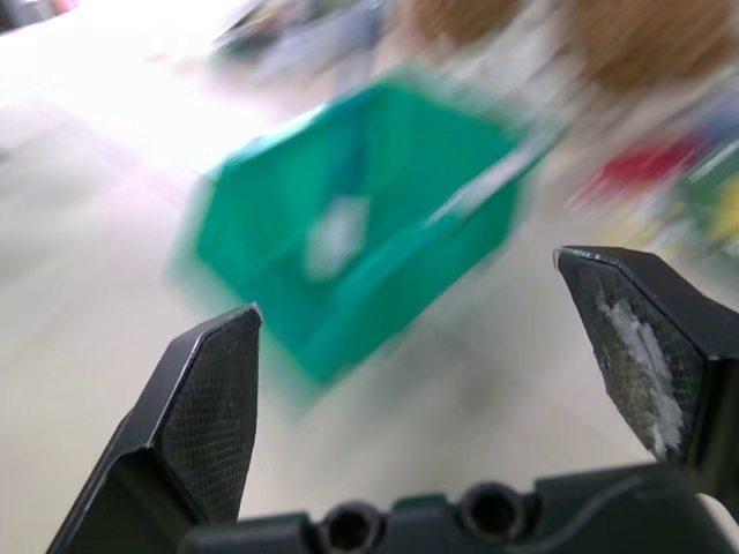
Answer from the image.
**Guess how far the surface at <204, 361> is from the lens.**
roughly 7.4 centimetres

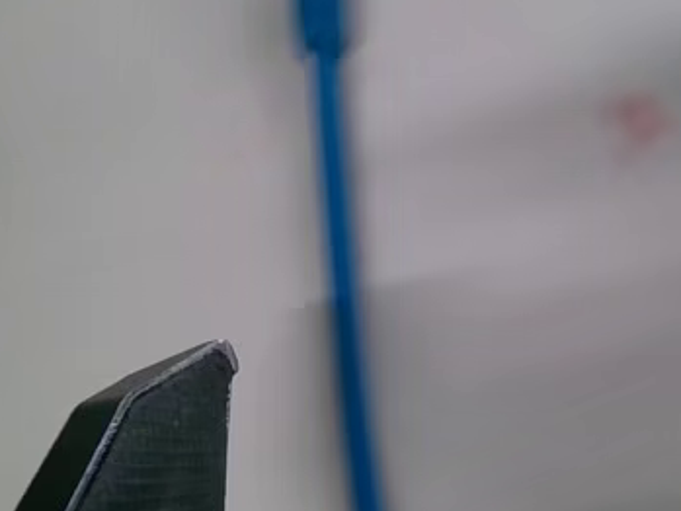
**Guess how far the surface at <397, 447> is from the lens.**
roughly 12.2 centimetres

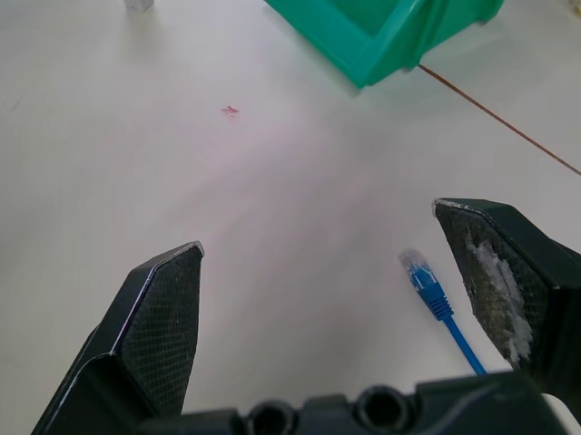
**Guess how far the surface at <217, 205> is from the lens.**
roughly 21.9 centimetres

